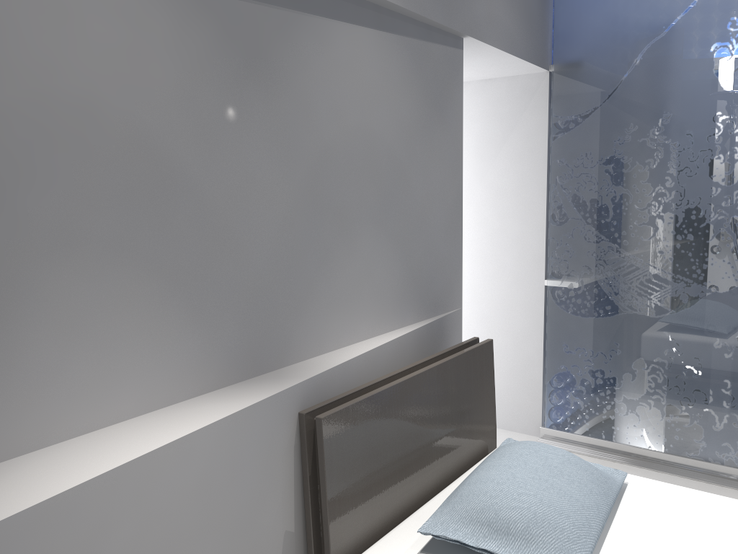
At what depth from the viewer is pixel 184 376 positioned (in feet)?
5.10

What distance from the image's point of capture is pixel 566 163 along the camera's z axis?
3321 mm

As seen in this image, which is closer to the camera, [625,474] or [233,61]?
[233,61]

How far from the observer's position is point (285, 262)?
181 centimetres

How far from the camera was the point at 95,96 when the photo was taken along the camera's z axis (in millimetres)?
1320

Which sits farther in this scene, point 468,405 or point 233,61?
point 468,405

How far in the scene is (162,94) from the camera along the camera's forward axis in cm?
145

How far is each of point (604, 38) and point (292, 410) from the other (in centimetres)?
251

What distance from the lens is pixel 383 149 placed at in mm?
2170

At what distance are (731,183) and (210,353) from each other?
2488 millimetres

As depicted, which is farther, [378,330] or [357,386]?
[378,330]

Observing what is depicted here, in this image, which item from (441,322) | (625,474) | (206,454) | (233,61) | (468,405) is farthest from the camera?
(441,322)

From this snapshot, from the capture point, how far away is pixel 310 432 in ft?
5.59

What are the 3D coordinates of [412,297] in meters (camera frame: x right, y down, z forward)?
(0.16, 0.08, 2.38)

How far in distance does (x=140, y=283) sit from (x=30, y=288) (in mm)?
244

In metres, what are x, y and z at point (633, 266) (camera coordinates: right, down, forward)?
(1.32, -0.05, 3.19)

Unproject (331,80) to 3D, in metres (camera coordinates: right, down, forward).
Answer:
(-0.11, -0.59, 1.93)

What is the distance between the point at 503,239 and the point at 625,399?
106cm

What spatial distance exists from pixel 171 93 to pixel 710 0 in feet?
8.37

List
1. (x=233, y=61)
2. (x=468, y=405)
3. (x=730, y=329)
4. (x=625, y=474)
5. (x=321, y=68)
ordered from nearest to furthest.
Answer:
(x=233, y=61) → (x=321, y=68) → (x=625, y=474) → (x=468, y=405) → (x=730, y=329)

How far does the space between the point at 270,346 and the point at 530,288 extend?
6.93 ft

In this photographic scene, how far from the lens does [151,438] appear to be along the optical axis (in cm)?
132

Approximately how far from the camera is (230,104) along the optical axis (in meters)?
1.61
